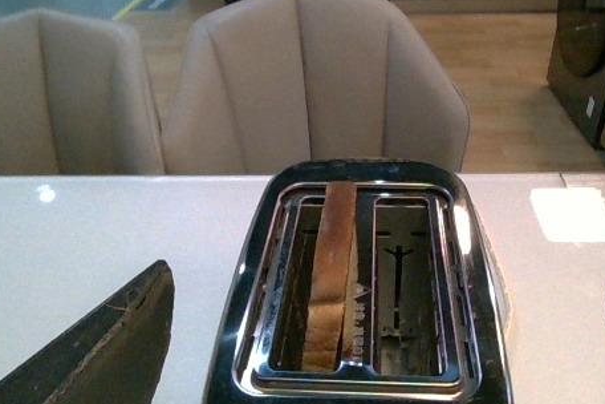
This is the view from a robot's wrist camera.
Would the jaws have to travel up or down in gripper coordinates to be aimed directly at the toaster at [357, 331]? Down
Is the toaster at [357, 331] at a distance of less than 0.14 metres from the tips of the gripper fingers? No
